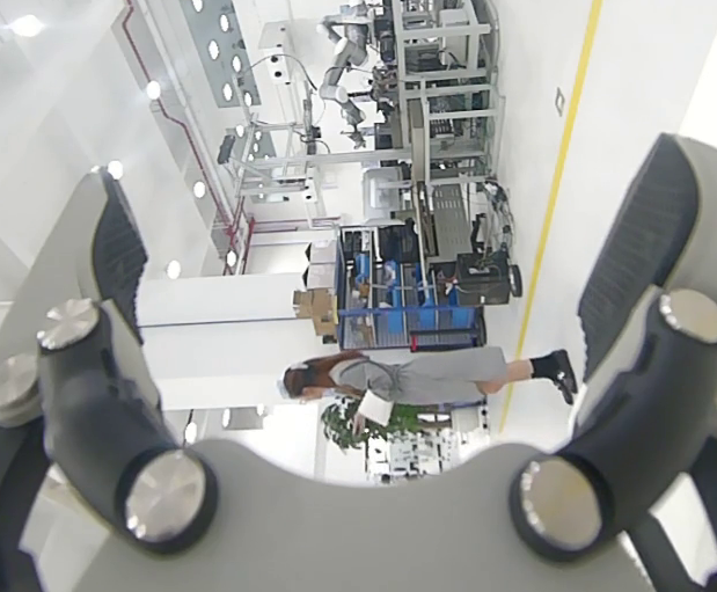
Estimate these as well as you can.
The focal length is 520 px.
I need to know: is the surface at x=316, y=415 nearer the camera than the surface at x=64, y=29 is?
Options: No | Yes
No
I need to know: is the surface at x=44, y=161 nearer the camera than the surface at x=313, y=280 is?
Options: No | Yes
Yes
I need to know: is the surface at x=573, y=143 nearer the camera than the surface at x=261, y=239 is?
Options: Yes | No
Yes
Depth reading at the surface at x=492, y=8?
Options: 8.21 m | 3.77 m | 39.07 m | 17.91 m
3.77 m
